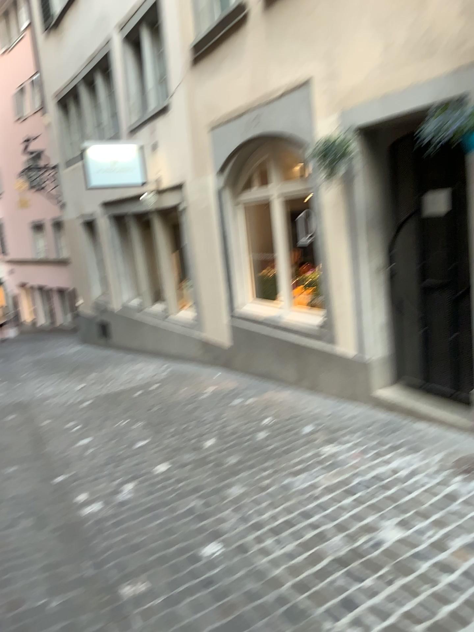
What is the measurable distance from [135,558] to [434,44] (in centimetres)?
332

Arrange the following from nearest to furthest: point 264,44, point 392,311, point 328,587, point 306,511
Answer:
1. point 328,587
2. point 306,511
3. point 392,311
4. point 264,44

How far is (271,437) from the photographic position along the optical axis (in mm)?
3912

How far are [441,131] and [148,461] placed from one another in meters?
3.05

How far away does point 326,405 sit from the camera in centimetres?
447

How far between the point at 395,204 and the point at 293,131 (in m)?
1.24

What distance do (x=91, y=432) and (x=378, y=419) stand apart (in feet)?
8.34

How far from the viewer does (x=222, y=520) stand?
112 inches

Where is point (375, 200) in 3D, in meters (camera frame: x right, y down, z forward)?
(1.04, -0.86, 3.96)

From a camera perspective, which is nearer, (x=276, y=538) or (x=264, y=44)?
(x=276, y=538)

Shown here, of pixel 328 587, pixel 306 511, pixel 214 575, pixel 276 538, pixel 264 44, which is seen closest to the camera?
pixel 328 587

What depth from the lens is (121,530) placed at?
9.64 ft

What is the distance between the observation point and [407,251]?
3.95 meters

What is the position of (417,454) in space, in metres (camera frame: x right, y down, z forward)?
(1.09, 0.85, 3.19)

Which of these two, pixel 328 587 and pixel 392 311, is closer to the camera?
pixel 328 587

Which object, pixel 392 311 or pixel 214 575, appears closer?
pixel 214 575

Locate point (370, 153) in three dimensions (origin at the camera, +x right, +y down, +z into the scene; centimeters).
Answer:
(100, -121, 395)

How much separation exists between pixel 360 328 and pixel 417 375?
57 cm

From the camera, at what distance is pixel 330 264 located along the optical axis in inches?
174

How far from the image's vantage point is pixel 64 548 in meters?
2.84

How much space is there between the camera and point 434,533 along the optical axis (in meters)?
2.40

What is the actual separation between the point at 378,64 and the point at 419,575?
121 inches

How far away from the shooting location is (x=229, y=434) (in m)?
4.13
